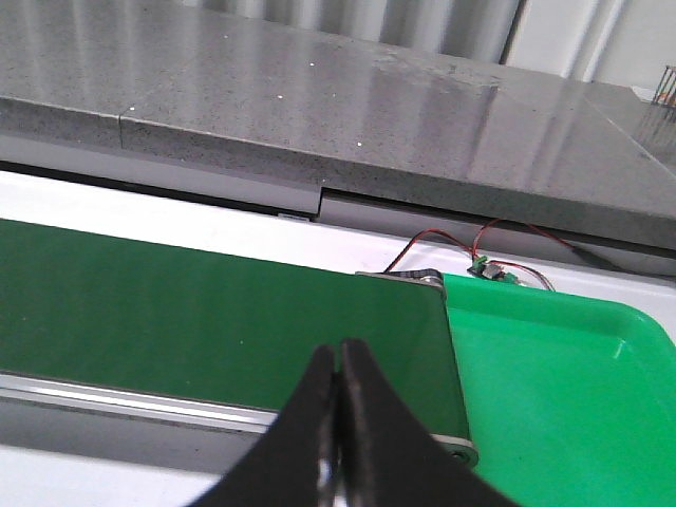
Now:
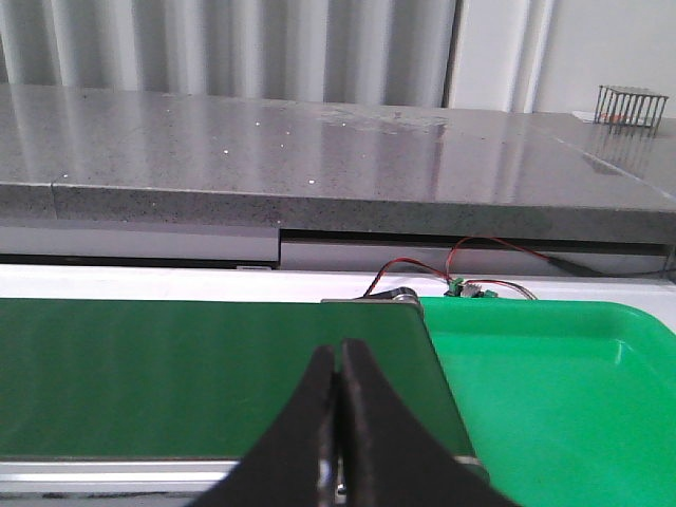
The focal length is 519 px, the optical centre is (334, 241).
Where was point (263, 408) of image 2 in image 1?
[299, 368]
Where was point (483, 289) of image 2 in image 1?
[504, 271]
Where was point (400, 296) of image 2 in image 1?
[427, 277]
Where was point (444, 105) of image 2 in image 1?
[502, 60]
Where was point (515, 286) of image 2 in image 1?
[535, 273]
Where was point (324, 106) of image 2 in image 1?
[380, 48]
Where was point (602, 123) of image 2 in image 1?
[660, 104]
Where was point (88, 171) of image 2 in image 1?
[151, 105]
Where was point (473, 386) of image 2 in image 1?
[479, 363]
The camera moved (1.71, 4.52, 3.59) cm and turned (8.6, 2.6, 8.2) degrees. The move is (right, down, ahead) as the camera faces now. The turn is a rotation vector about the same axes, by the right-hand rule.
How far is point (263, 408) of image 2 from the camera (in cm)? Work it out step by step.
Match in image 1: (299, 368)
Lens distortion: small
Without the rotation = (299, 368) rotated by (-8.6, -2.6, -8.2) degrees = (298, 460)
Shift in y = 460 - 408 = 52 px
Pixels from centre = 460 - 241 = 219 px
Depth = (focal length * move down - pixels from centre * move ahead) / shift = (519 * 4.52 - 219 * 3.59) / 52 = (2345.88 - 786.21) / 52 = 1559.67 / 52 = 30.0 cm
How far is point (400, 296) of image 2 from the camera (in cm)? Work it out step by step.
Match in image 1: (427, 277)
Lens distortion: small
Without the rotation = (427, 277) rotated by (-8.6, -2.6, -8.2) degrees = (414, 344)
Shift in y = 344 - 296 = 48 px
Pixels from centre = 344 - 241 = 103 px
Depth = (focal length * move down - pixels from centre * move ahead) / shift = (519 * 4.52 - 103 * 3.59) / 48 = (2345.88 - 369.77) / 48 = 1976.11 / 48 = 41.2 cm
